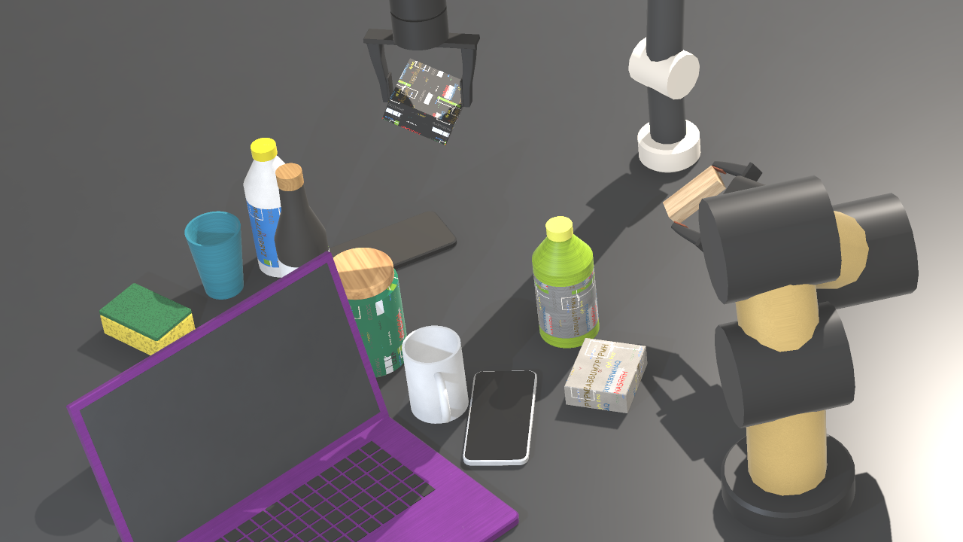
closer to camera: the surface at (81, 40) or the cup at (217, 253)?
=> the cup at (217, 253)
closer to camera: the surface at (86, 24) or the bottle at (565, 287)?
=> the bottle at (565, 287)
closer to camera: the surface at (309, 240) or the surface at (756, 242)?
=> the surface at (756, 242)
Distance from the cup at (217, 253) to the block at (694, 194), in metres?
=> roughly 0.57 m
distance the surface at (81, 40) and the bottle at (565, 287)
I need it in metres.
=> roughly 0.98 m
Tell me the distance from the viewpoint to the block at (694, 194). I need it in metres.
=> roughly 3.04 m
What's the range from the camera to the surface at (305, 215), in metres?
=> roughly 3.04 m
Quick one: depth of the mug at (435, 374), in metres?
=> roughly 2.96 m
